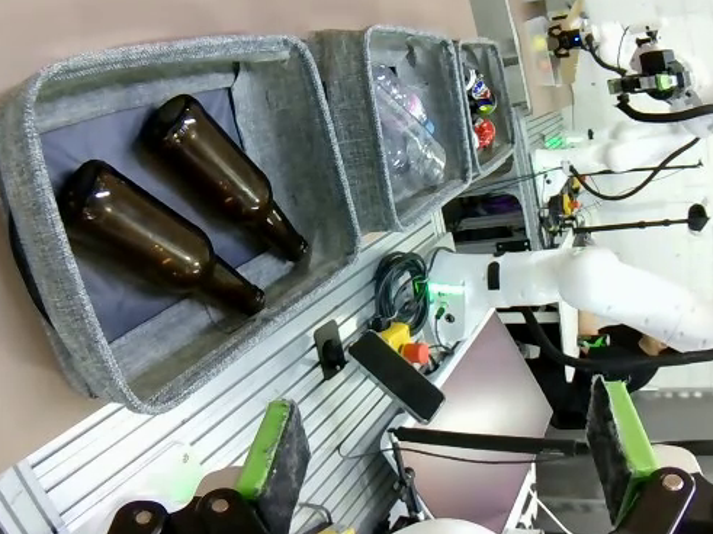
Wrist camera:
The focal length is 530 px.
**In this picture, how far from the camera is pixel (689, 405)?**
130.3 in

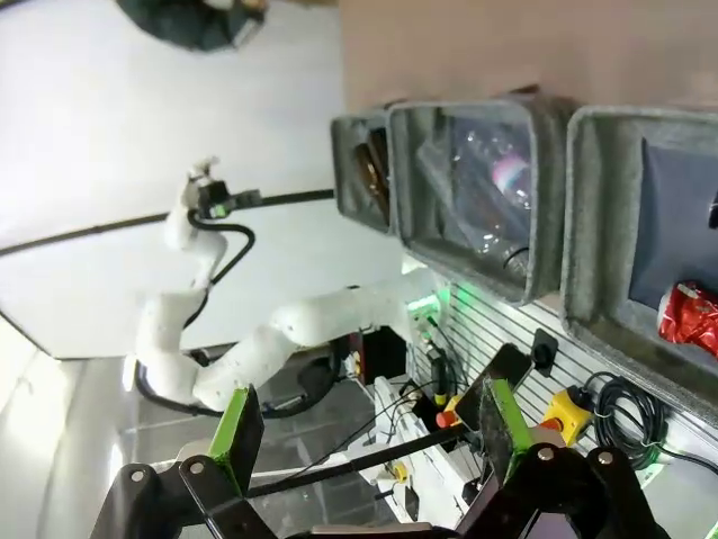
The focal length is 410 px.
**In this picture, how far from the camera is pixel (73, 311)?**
55.6 in

